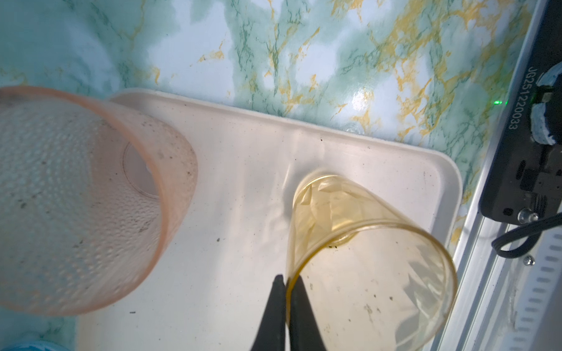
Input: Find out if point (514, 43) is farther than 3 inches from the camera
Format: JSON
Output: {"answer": true}
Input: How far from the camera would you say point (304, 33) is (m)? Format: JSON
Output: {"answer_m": 0.141}
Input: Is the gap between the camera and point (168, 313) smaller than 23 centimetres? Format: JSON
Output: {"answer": true}
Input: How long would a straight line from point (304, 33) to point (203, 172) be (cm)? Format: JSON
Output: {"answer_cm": 11.5}
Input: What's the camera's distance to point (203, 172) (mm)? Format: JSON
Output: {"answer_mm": 151}
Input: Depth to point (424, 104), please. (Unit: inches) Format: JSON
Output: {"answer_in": 6.3}
